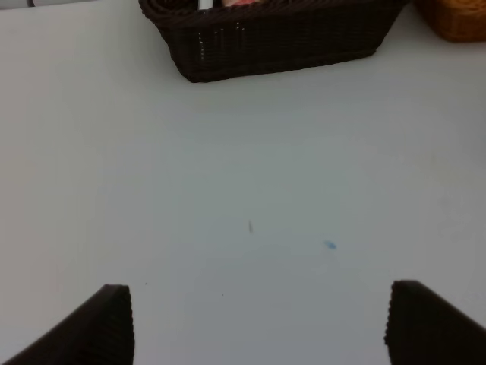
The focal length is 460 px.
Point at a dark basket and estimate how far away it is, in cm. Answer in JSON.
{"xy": [272, 42], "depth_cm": 49.7}
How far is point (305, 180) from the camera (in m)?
0.46
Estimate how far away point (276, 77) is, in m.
0.55
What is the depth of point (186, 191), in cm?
44.8
